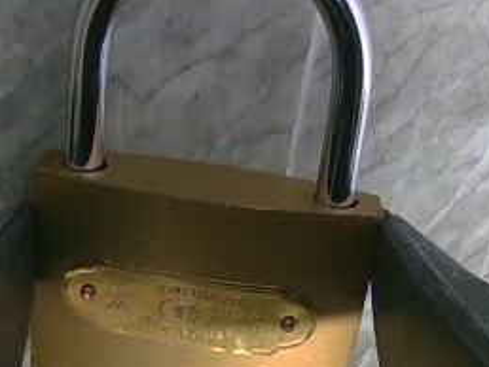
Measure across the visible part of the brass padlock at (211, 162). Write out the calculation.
Actual span ≈ 6.0 cm
Edge pixels: (66, 134), (377, 196)
Span in the image = √((377 − 66)² + (196 − 134)²) = 317 px
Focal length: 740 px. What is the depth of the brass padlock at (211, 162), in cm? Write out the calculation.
Depth = focal length × actual span / span in the image = 740 × 6.0 / 317 = 14.0 cm
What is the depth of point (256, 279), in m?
0.140
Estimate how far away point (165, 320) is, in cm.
14.3
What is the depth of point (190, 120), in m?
0.160
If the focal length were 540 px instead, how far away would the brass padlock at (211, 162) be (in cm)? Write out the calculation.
Depth = focal length × actual span / span in the image = 540 × 6.0 / 317 = 10.2 cm
